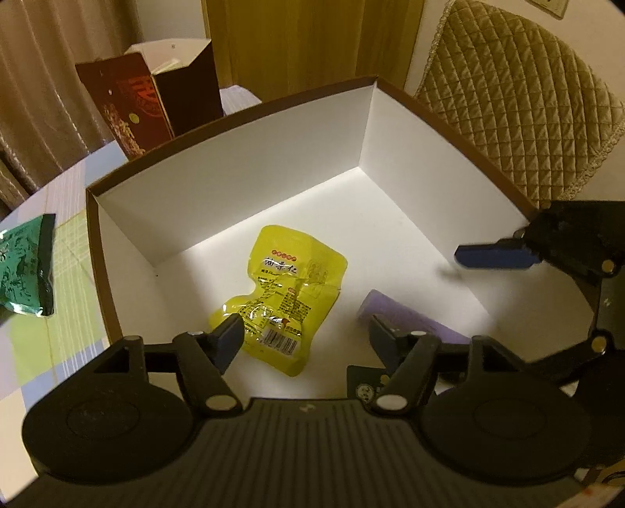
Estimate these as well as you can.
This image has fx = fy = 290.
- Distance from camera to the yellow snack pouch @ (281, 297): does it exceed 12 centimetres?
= Yes.
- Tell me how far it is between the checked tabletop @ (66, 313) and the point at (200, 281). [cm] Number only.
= 16.1
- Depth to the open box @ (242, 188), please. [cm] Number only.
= 23.6
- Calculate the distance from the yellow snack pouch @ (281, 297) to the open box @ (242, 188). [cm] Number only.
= 9.6
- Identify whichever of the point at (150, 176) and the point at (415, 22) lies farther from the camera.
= point at (415, 22)
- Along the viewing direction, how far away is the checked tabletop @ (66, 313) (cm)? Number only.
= 21.8
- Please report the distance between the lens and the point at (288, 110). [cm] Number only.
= 19.8
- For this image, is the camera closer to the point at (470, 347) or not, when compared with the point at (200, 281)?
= Yes.
